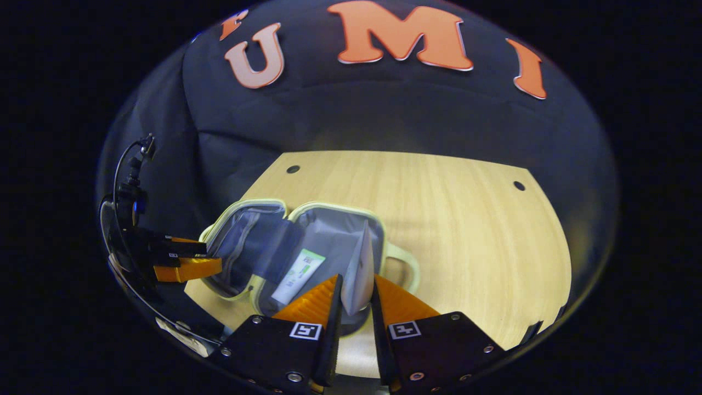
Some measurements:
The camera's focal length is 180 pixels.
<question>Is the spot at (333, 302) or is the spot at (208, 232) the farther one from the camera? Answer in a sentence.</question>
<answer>In terms of distance to the camera, between the spot at (333, 302) and the spot at (208, 232) the larger belongs to the spot at (208, 232).</answer>
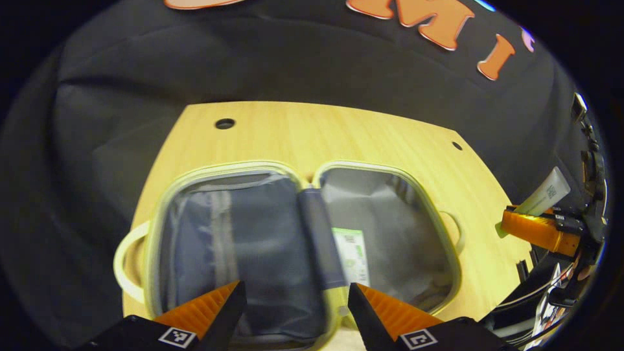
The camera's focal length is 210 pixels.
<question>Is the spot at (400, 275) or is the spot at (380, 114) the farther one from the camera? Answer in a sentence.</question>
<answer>In terms of distance to the camera, between the spot at (400, 275) and the spot at (380, 114) the larger belongs to the spot at (380, 114).</answer>
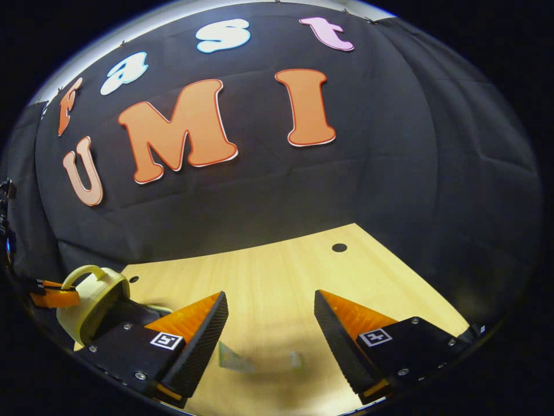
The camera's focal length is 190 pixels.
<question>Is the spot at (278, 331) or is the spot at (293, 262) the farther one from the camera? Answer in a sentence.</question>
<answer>In terms of distance to the camera, between the spot at (278, 331) and the spot at (293, 262) the larger belongs to the spot at (293, 262).</answer>
